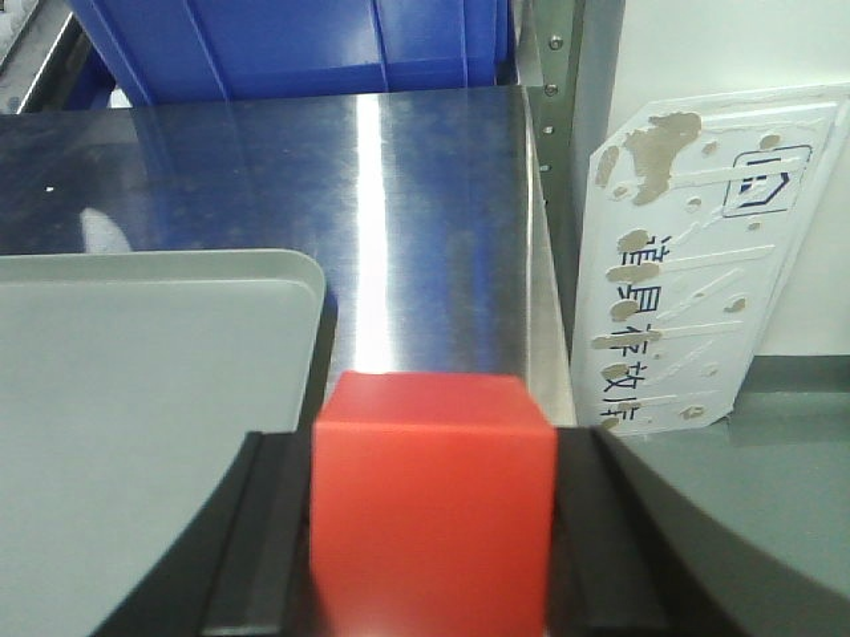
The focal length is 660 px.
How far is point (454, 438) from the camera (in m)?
0.086
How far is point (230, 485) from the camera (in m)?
0.095
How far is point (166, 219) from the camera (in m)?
0.443
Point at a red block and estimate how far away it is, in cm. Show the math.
Position in the image: (434, 463)
Opposite edges: (312, 504), (551, 504)
Span in pixels = 551 - 312 = 239 px
Actual span ≈ 3.2 cm
Depth = focal length · actual span / span in pixels = 660 · 3.2 / 239 = 8.8 cm
